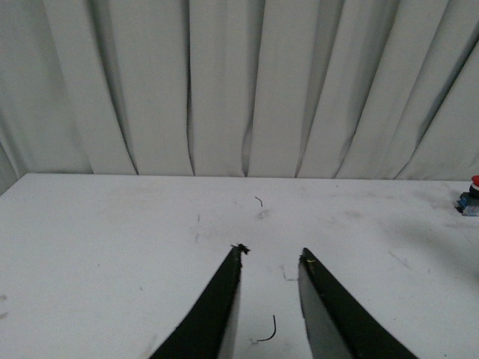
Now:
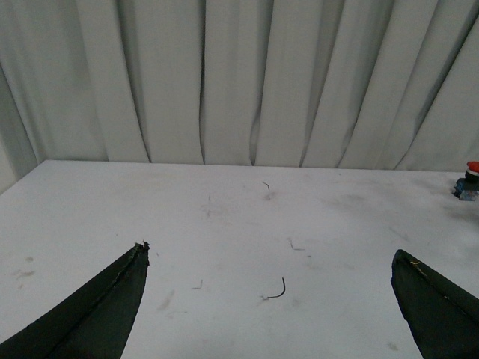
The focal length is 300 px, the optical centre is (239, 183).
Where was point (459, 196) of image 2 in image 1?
[462, 211]
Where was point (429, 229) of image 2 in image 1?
[431, 252]
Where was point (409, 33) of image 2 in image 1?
[414, 40]
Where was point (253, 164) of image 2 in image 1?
[246, 175]
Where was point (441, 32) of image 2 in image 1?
[450, 38]
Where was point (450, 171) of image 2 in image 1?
[453, 180]
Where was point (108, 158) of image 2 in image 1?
[92, 171]
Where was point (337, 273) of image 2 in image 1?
hidden
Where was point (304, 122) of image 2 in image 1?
[300, 133]
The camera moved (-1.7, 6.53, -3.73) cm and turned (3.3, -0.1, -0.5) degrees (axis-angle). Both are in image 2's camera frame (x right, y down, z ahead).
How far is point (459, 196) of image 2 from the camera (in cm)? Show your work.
In image 1: (462, 211)
Lens distortion: small
Corrected for the turn = (462, 211) rotated by (-3.3, 0.1, 0.5) degrees = (464, 231)
Disparity in y = 231 - 196 = 35 px
Pixels from centre = 231 - 183 = 48 px
Depth = (focal length * move down - pixels from centre * move ahead) / disparity = (300 * 6.53 - 48 * (-3.73)) / 35 = (1959 - (-179.04)) / 35 = 2138.04 / 35 = 61.1 cm
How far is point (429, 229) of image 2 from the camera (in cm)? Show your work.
In image 1: (431, 252)
Lens distortion: small
Corrected for the turn = (431, 252) rotated by (-3.3, 0.1, 0.5) degrees = (434, 272)
Disparity in y = 272 - 229 = 43 px
Pixels from centre = 272 - 183 = 89 px
Depth = (focal length * move down - pixels from centre * move ahead) / disparity = (300 * 6.53 - 89 * (-3.73)) / 43 = (1959 - (-331.97)) / 43 = 2290.97 / 43 = 53.3 cm
